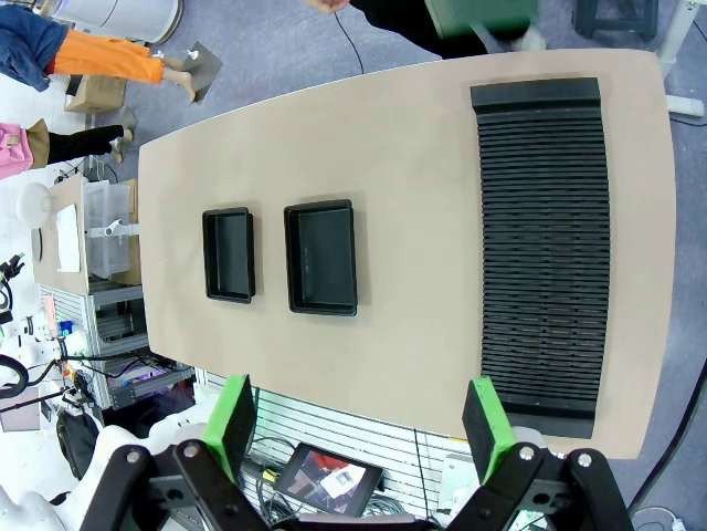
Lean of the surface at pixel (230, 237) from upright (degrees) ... 90
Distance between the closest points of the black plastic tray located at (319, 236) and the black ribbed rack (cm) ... 20.8
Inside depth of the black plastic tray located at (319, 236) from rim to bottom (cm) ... 2.8
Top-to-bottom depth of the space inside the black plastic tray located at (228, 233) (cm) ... 2.7
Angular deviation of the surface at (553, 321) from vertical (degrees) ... 89
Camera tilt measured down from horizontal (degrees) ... 59
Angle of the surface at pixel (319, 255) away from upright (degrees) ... 89
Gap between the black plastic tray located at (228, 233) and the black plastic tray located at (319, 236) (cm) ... 9.0
